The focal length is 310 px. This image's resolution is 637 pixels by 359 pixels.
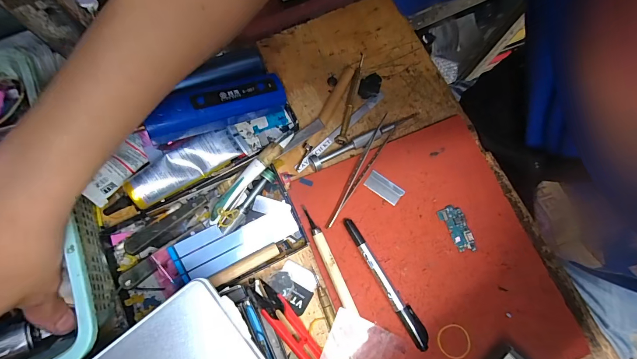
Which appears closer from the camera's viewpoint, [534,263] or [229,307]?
[229,307]

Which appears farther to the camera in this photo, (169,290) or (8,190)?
(169,290)

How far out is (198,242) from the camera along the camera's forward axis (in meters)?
0.28

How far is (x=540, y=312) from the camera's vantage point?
0.29 m

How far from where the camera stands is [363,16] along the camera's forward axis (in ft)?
1.19

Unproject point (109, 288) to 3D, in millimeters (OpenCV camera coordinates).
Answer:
(-186, 97, 278)

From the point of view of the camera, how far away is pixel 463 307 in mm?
290

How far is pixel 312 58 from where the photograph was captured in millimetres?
352

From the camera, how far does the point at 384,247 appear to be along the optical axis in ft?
0.99

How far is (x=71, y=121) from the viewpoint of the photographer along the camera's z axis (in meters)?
0.19

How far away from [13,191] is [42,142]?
0.106 feet

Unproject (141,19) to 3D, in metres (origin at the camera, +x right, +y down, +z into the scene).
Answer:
(-0.109, -0.099, 0.194)

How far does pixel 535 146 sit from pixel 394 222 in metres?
0.15

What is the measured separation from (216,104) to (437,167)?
0.734 feet

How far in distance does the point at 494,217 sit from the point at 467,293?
78 millimetres

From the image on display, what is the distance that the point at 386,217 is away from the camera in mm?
308

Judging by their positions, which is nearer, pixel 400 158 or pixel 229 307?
pixel 229 307

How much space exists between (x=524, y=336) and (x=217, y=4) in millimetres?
373

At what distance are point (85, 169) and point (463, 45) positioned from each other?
33.64 inches

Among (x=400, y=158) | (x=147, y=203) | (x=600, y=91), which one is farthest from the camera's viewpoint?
(x=400, y=158)

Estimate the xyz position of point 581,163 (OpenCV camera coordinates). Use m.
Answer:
(0.208, -0.012, 0.247)

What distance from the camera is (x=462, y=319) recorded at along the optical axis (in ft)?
0.94

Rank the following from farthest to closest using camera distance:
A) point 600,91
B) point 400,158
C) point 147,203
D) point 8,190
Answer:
1. point 400,158
2. point 147,203
3. point 600,91
4. point 8,190
